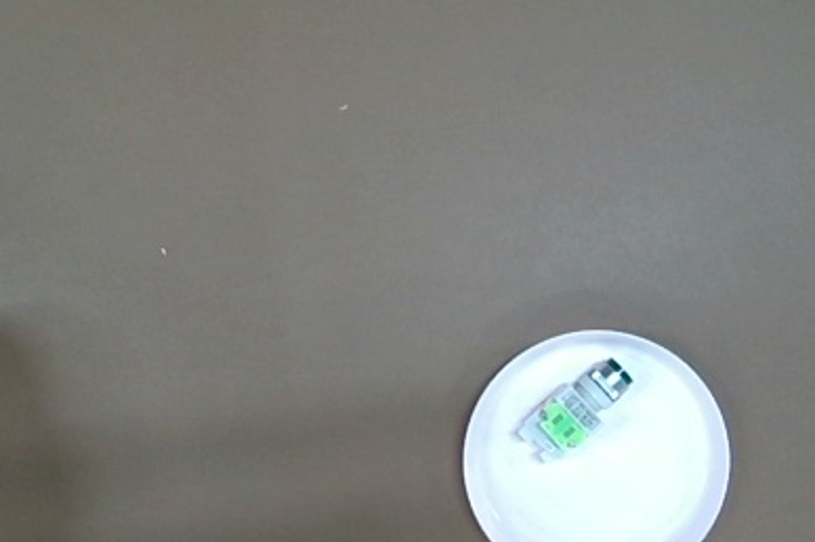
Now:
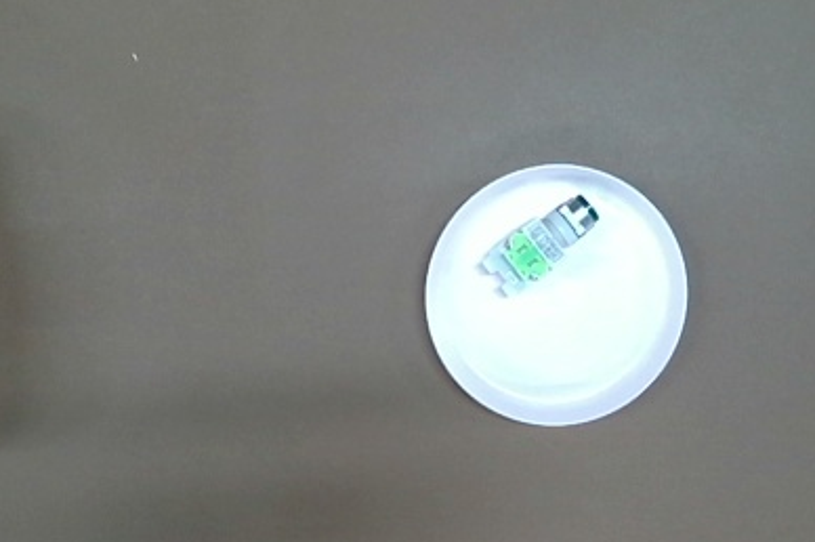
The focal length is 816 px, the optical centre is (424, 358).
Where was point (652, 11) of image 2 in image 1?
[668, 172]
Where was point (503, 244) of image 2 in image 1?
[538, 414]
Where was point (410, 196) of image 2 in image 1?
[441, 368]
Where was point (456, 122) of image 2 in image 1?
[482, 293]
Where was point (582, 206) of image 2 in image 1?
[614, 371]
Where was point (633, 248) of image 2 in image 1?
[669, 406]
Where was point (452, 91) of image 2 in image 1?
[476, 263]
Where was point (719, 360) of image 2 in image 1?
[768, 511]
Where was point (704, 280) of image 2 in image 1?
[744, 432]
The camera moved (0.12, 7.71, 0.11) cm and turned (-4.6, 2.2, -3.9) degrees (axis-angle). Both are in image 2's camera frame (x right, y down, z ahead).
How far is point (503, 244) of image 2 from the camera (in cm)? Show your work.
Match in image 1: (538, 414)
Lens distortion: small
Corrected for the turn = (538, 414) rotated by (4.6, -2.2, 3.9) degrees = (504, 355)
Disparity in y = 355 - 244 = 111 px
Pixels from centre = 355 - 358 = -3 px
Depth = (focal length * move down - pixels from centre * move ahead) / disparity = (816 * 7.71 - (-3) * 0.11) / 111 = (6291.36 - (-0.33)) / 111 = 6291.69 / 111 = 56.7 cm
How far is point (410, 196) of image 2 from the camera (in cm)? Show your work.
Match in image 1: (441, 368)
Lens distortion: small
Corrected for the turn = (441, 368) rotated by (4.6, -2.2, 3.9) degrees = (411, 303)
Disparity in y = 303 - 196 = 107 px
Pixels from centre = 303 - 358 = -55 px
Depth = (focal length * move down - pixels from centre * move ahead) / disparity = (816 * 7.71 - (-55) * 0.11) / 107 = (6291.36 - (-6.05)) / 107 = 6297.41 / 107 = 58.9 cm
